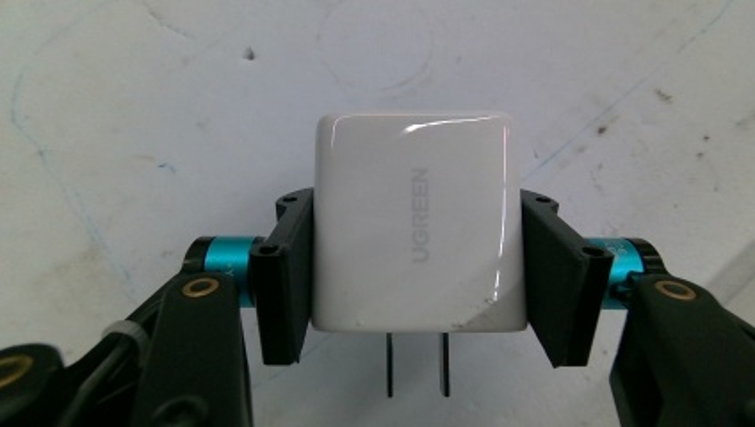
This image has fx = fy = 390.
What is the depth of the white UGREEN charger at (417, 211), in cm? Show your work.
Physical size ≈ 5.1 cm
Opposite edges: (416, 115), (419, 332)
Apparent size = √((419 - 416)² + (332 - 115)²) = 217 px
Depth = focal length × physical size / apparent size = 390 × 5.1 / 217 = 9.2 cm
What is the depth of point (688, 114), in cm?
15.8
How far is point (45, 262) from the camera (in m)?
0.144
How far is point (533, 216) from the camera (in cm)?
9.0
